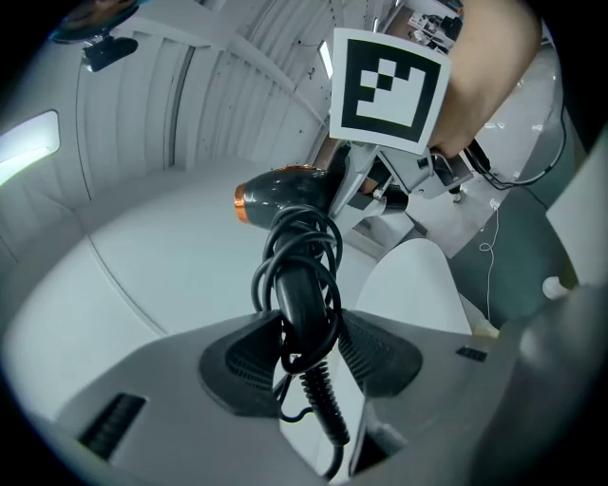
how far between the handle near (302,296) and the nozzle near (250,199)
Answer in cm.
10.9 centimeters

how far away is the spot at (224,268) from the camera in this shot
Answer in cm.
64.5 centimeters

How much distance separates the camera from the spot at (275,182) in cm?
13.7 centimeters

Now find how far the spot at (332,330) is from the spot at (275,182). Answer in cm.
13.8 centimeters

